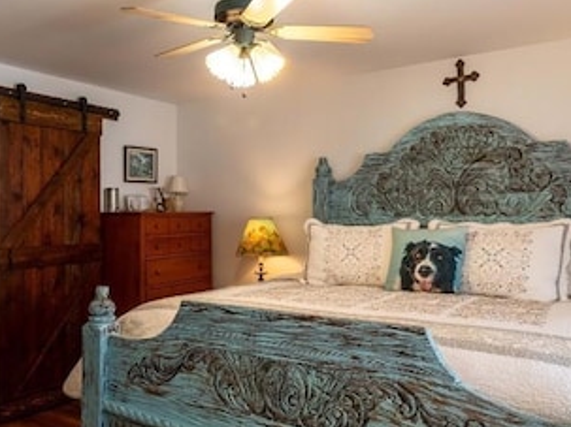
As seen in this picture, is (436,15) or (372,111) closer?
(436,15)

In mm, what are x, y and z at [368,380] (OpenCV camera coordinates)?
(231, 486, 1630)

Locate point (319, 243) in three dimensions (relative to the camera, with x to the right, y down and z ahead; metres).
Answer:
(0.19, 0.19, 3.48)

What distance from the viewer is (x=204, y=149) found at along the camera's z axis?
4.76 meters

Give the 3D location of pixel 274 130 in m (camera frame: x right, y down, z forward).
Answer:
(-0.11, -0.65, 4.44)

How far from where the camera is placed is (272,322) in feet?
5.86

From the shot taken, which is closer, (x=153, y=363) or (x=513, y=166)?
(x=153, y=363)

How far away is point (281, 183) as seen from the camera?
4.39 m

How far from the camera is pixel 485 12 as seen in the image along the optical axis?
2906 millimetres

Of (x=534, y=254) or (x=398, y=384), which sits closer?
(x=398, y=384)

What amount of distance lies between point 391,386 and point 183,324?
0.78 m

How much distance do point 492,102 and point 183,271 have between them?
247cm

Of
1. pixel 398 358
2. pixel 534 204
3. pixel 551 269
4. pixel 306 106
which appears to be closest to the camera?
pixel 398 358

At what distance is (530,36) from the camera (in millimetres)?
3360

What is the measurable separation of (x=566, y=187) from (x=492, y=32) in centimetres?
96

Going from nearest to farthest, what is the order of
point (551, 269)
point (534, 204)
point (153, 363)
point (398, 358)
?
point (398, 358) → point (153, 363) → point (551, 269) → point (534, 204)

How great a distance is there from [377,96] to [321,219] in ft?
3.07

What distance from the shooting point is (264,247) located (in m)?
4.03

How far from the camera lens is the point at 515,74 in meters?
3.57

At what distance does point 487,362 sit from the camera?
174 cm

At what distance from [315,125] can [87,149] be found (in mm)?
1713

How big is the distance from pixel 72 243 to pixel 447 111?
2714 millimetres

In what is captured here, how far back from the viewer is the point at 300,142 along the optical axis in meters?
4.31
